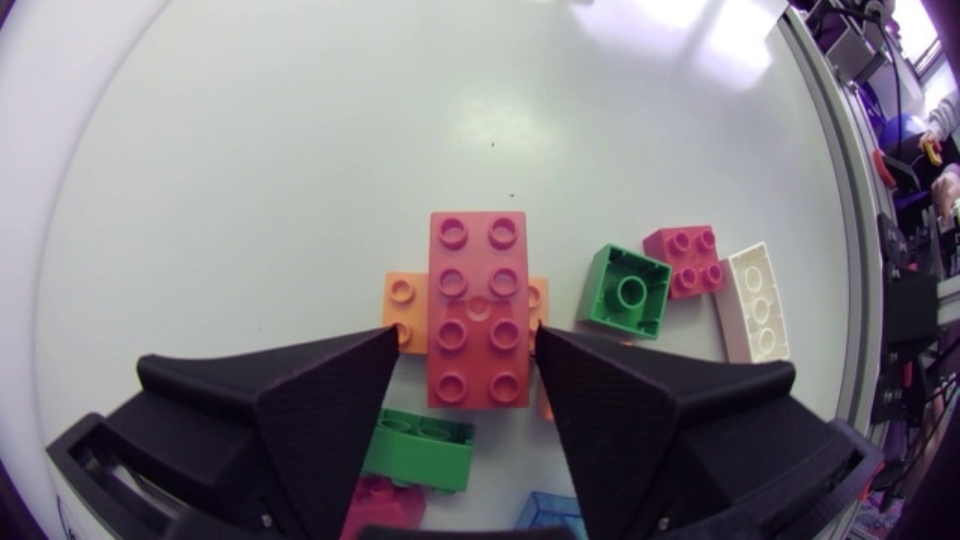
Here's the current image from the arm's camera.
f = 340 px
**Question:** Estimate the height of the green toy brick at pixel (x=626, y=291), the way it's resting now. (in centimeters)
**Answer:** 2.3cm

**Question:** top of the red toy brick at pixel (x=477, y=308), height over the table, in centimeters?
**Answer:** 4.4cm

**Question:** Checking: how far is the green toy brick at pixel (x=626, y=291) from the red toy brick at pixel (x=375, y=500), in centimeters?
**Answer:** 12.9cm

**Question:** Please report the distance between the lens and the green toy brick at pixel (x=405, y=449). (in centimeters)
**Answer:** 10.1cm

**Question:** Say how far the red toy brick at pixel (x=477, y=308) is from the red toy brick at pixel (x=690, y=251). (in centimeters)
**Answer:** 9.9cm

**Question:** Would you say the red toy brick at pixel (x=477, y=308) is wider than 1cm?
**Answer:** yep

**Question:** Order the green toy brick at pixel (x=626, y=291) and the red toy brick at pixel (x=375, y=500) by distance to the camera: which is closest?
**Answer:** the red toy brick

